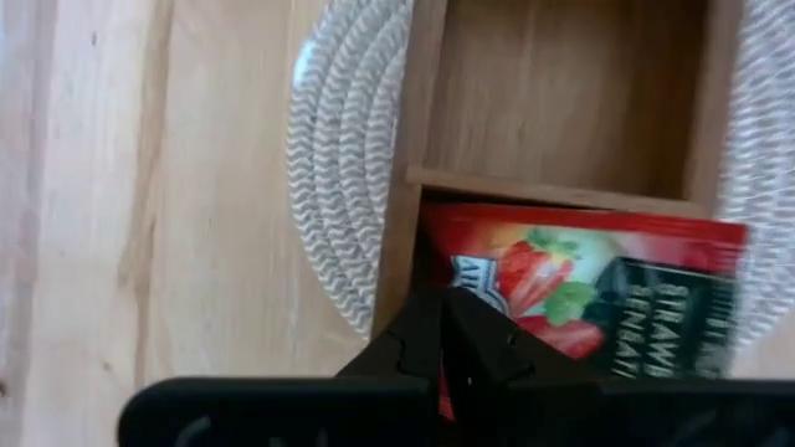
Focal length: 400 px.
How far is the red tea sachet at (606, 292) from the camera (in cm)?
8.9
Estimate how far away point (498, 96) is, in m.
0.119
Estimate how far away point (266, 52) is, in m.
0.158
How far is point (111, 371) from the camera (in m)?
0.162
